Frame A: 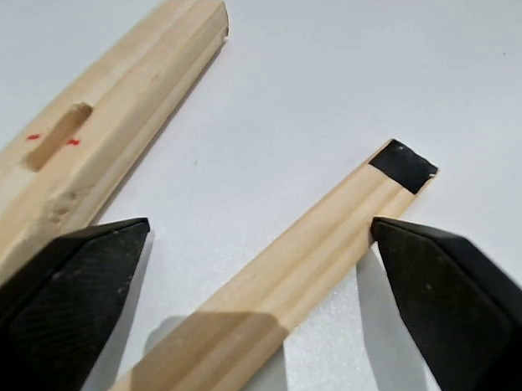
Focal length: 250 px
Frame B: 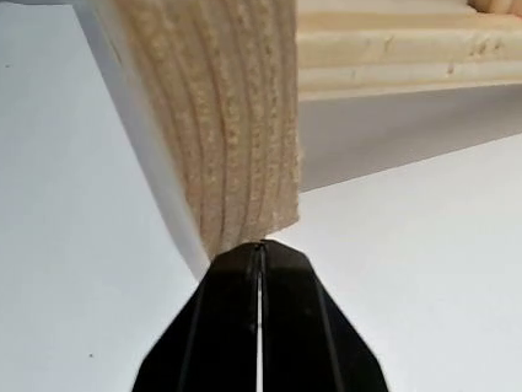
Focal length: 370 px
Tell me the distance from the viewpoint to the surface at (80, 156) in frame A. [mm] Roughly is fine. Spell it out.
ninety-nine millimetres
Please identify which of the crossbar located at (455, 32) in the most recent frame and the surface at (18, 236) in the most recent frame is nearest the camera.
the crossbar located at (455, 32) in the most recent frame
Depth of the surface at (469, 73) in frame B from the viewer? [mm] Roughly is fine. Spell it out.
one hundred thirty-two millimetres
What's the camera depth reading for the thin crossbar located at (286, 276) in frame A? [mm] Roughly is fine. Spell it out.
eighty-nine millimetres
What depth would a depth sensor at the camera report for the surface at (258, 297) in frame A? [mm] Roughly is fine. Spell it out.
eighty-five millimetres
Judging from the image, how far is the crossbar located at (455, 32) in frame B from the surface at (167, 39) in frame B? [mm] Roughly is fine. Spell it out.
ninety-four millimetres
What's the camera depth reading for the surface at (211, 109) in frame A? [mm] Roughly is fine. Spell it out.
one hundred forty-two millimetres
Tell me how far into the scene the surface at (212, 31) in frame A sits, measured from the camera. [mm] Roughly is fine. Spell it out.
one hundred fifty-three millimetres
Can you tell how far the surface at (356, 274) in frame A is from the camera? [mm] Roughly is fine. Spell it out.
one hundred three millimetres
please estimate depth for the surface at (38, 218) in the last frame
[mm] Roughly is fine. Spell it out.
one hundred sixty-two millimetres
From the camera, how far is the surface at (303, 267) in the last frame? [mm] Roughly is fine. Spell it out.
seventy-nine millimetres
